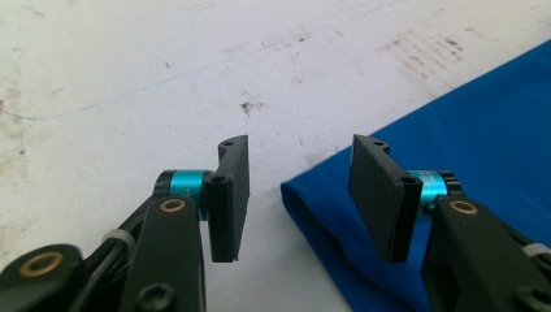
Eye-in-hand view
Operator: What depth does the camera see the spot at pixel (251, 230) at?
Robot: ~13.1cm.
Operator: depth check: the spot at pixel (425, 17) beyond the spot at pixel (70, 234)? Yes or no?
Robot: Yes.
Operator: Which is farther away in this picture, the spot at pixel (332, 167) or the spot at pixel (508, 112)?
Robot: The spot at pixel (508, 112).
Operator: How much distance separates the camera from the spot at pixel (515, 212)?
Robot: ~15.0cm.
